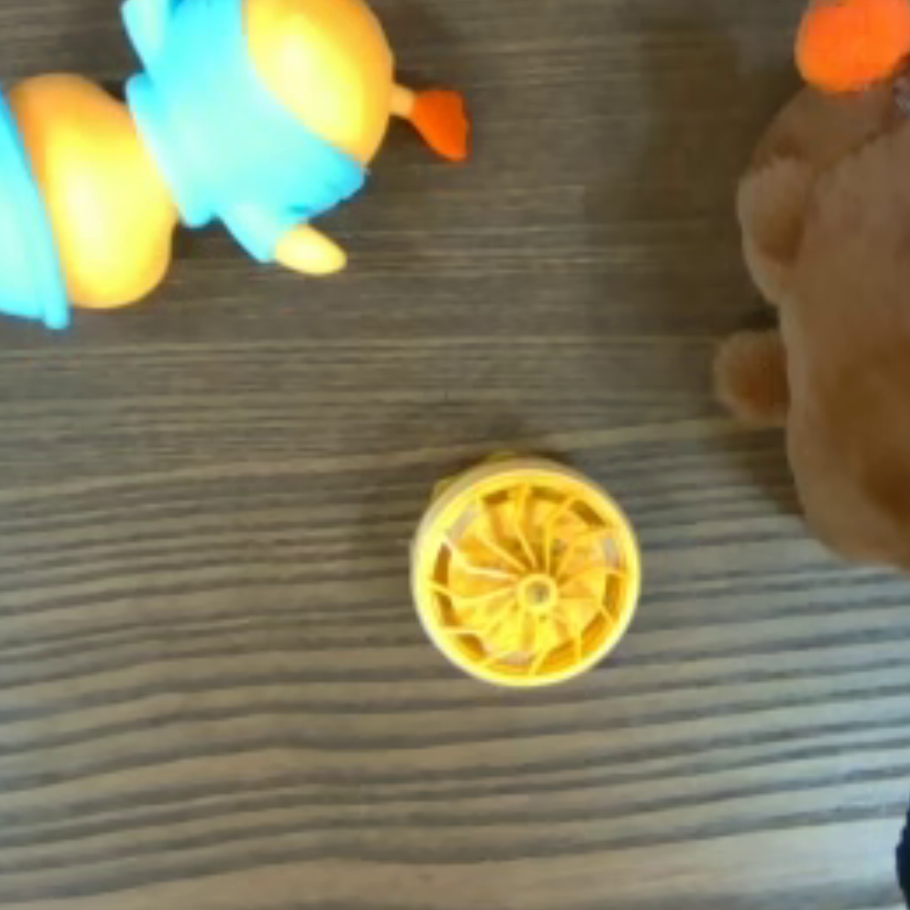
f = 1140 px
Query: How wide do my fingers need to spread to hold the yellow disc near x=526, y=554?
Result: 51 mm
